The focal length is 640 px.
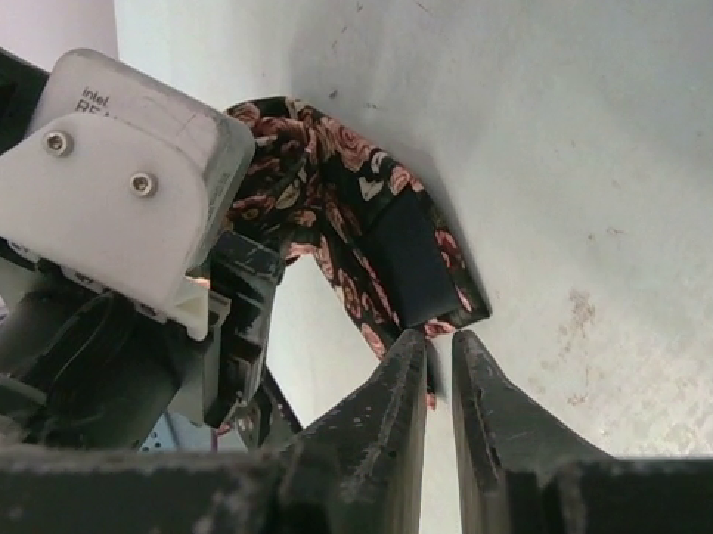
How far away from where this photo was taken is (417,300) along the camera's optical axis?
0.261 m

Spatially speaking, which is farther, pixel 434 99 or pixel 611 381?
pixel 434 99

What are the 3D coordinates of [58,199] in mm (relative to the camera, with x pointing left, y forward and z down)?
(63, 144, -14)

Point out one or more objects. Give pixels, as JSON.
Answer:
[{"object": "rose-patterned tie", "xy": [362, 226]}]

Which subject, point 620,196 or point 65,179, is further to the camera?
point 620,196

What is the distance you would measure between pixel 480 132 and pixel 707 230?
8.5 cm

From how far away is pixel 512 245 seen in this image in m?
0.208

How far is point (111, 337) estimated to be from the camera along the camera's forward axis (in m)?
0.198

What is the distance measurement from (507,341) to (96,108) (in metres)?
0.149

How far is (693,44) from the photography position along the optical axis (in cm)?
13.6

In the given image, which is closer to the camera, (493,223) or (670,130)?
(670,130)

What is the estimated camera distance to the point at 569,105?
0.172m

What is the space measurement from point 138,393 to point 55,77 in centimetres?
9.8

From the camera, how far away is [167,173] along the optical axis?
0.466ft

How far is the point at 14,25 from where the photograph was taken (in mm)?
612

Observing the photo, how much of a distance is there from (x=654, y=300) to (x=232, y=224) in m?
0.169

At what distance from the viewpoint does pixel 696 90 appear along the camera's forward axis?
13.8 centimetres

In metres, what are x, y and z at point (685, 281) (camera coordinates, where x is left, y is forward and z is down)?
(-0.085, 0.154, 0.004)
